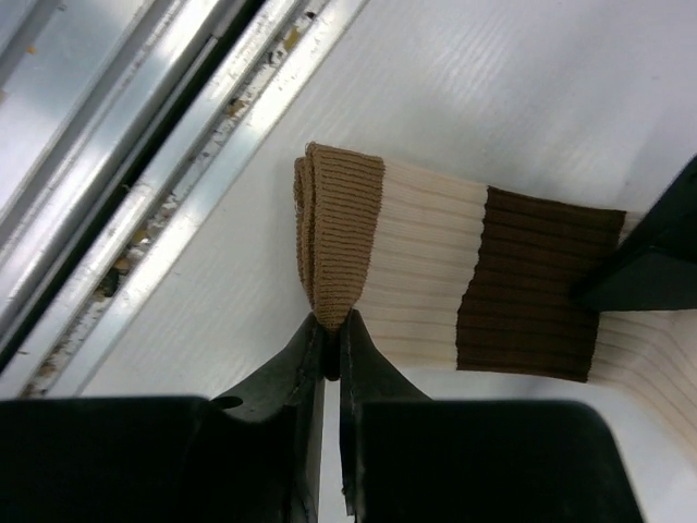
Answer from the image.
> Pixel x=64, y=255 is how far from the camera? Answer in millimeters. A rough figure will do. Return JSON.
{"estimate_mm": 169}
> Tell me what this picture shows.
It shows a black gripper holding the tan end of a cream and brown ribbed sock-like item on a pale surface beside metal rails.
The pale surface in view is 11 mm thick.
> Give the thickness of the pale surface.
11 mm
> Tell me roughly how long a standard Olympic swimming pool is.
A standard Olympic swimming pool is 50 metres long.
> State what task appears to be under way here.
A gripper seems to be picking up or folding a striped, ribbed sock-like garment.
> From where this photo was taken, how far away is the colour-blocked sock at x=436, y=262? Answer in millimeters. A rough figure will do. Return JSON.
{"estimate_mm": 169}
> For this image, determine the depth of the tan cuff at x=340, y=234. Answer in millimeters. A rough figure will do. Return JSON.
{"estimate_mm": 147}
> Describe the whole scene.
Black gripper jaws pinch the tan end of a ribbed knit item, which looks like a sock with cream and dark brown bands, on a pale surface. Another black pointed part touches the fabric on the right. Metal rails with bits of debris in the groove run across the upper left.
